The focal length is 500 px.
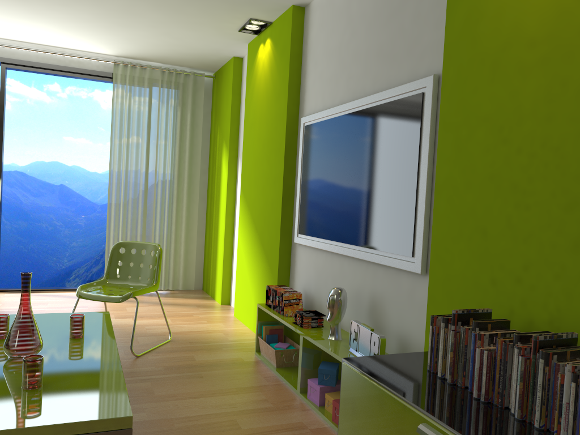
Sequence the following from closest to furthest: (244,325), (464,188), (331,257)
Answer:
(464,188)
(331,257)
(244,325)

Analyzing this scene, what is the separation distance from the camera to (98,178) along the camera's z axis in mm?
11419

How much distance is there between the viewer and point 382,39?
2.81m

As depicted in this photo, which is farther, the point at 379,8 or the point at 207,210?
the point at 207,210

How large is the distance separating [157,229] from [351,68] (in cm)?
348

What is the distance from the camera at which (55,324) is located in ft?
9.74

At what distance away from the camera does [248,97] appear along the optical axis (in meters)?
4.73

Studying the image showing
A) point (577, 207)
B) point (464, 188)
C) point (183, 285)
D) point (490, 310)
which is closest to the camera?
point (577, 207)

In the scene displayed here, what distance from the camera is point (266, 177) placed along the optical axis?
165 inches

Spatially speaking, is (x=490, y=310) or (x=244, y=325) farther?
(x=244, y=325)

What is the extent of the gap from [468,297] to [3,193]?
11.1 metres

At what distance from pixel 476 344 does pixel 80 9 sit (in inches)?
160

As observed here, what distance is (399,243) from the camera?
8.33 ft

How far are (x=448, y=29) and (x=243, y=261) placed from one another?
9.90 feet

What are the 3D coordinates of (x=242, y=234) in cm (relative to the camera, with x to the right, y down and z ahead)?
(-45, 16, 474)

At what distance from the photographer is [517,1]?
5.92 ft

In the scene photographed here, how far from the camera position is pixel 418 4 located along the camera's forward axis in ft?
8.25

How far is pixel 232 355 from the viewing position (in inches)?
144

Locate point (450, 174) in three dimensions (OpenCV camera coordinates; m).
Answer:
(0.67, -0.18, 2.10)

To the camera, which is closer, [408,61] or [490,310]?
[490,310]

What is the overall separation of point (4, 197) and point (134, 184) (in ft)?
21.7

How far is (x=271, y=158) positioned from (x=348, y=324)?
5.32 ft

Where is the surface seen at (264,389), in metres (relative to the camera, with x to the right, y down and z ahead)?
(-0.15, 1.04, 3.05)
